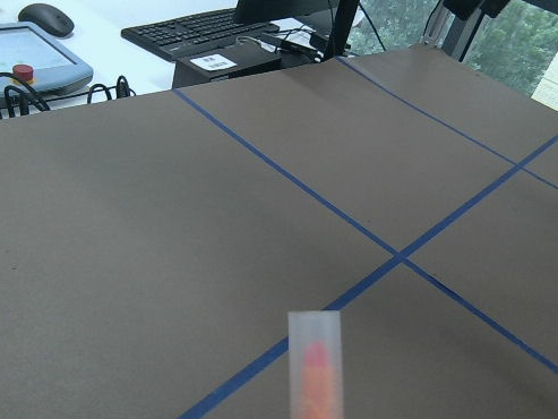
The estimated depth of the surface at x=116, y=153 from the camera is 23 in.
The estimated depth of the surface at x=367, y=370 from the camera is 17 in.
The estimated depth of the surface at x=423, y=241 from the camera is 24 in.
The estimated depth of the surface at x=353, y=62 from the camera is 41 in.
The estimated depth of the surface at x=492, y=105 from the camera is 41 in.
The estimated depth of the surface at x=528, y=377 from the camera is 18 in.
